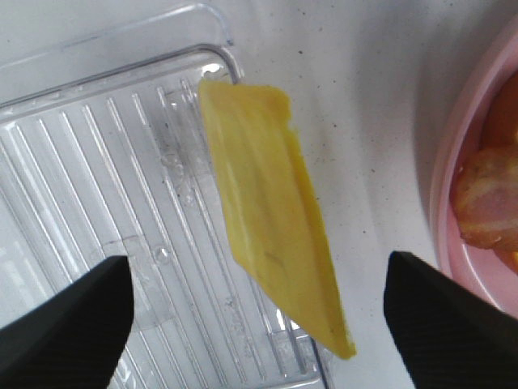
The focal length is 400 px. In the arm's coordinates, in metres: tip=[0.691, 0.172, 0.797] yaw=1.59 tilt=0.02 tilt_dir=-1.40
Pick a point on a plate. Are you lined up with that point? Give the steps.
Plate: at (475, 267)
Spot straight below the gripper: (257, 247)
Offset right in the picture ~ 0.094 m
Offset up in the picture ~ -0.023 m
Picture right, in the arm's axes = (cos(yaw), sin(yaw)) = (cos(1.59), sin(1.59)) = (-0.019, 1.000)
Picture up, in the arm's axes = (-sin(yaw), cos(yaw)) = (-1.000, -0.019)
Move = offset right * picture right + offset up * picture up = 0.094 * (-0.019, 1.000) + (-0.023) * (-1.000, -0.019) = (0.021, 0.094) m
Target = tip + move = (0.691, 0.172) + (0.021, 0.094) = (0.712, 0.266) m
Length of the move = sqrt(0.021**2 + 0.094**2) = 0.096 m
Lined up (within 0.02 m)? 0.096 >= 0.02, so no
